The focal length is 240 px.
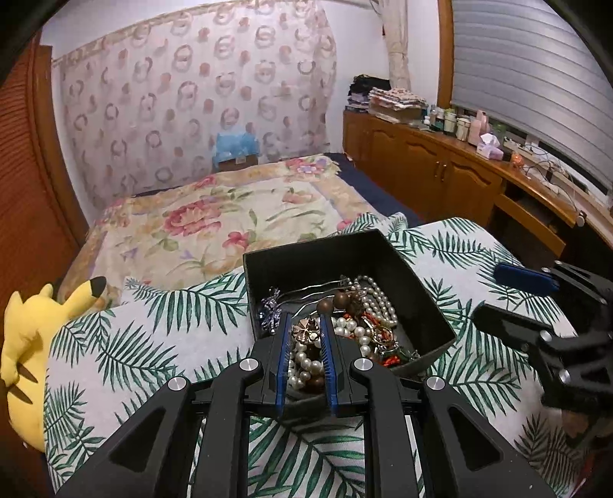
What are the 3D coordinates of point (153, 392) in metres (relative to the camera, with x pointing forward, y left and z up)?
(0.149, 0.132, -0.114)

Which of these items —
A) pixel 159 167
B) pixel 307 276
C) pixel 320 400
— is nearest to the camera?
pixel 320 400

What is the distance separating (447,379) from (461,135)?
160.6cm

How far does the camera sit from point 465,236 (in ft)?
1.002

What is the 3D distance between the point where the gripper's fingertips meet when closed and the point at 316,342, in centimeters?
3.5

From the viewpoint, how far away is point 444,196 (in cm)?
117.0

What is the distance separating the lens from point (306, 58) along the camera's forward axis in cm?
137.0

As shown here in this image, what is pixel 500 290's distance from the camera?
0.223 m

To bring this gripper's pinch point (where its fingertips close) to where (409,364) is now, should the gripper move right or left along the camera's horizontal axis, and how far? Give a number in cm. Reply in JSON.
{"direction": "right", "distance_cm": 6.1}

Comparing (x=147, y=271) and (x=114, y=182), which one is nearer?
(x=147, y=271)

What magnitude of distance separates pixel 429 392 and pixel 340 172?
124.6 cm

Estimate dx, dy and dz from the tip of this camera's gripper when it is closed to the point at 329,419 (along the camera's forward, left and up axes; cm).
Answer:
(1.4, -1.8, -8.2)

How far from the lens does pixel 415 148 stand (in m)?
1.264

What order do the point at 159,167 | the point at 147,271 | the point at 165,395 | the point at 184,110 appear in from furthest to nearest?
the point at 159,167 > the point at 184,110 > the point at 147,271 > the point at 165,395

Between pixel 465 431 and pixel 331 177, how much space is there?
1205 mm

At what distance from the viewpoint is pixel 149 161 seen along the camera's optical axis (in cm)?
145.9

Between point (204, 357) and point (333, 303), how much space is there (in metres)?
0.121

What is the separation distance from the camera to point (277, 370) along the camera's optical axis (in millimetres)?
79

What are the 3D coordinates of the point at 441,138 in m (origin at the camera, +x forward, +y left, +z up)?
(1.112, -0.821, 0.740)

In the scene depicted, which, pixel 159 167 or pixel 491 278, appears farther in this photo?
pixel 159 167

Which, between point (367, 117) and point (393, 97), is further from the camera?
point (367, 117)

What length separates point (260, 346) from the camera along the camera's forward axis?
3.75 inches

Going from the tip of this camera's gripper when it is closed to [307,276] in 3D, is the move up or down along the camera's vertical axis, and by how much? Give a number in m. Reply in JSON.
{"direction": "up", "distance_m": 0.020}

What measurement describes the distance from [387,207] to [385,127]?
929 mm

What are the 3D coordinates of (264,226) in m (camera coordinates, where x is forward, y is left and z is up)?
(0.825, 0.148, 0.120)

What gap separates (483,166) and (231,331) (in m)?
1.278

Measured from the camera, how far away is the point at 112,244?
2.405 feet
